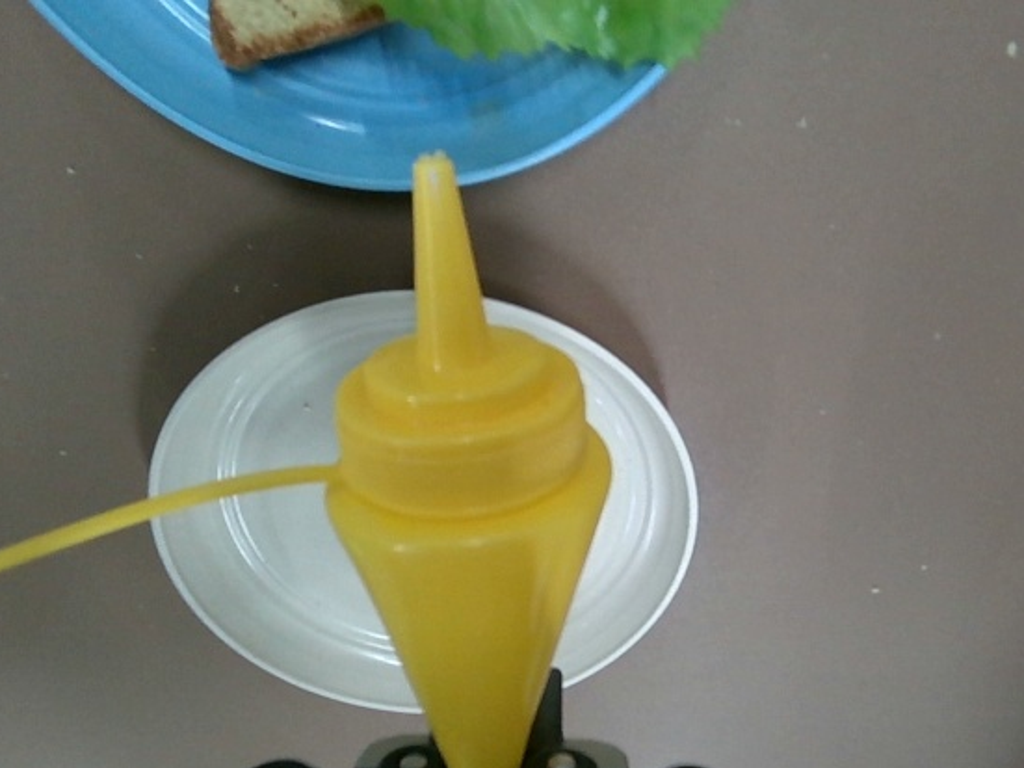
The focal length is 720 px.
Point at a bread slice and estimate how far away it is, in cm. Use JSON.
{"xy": [251, 32], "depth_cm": 17.9}
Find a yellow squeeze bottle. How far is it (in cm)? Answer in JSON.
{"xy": [467, 493], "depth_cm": 11.3}
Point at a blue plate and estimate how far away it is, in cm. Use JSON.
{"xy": [342, 112], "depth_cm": 19.4}
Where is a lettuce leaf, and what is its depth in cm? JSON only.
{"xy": [629, 32], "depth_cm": 18.3}
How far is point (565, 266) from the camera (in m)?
0.241
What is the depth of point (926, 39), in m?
0.212
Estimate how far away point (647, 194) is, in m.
0.230
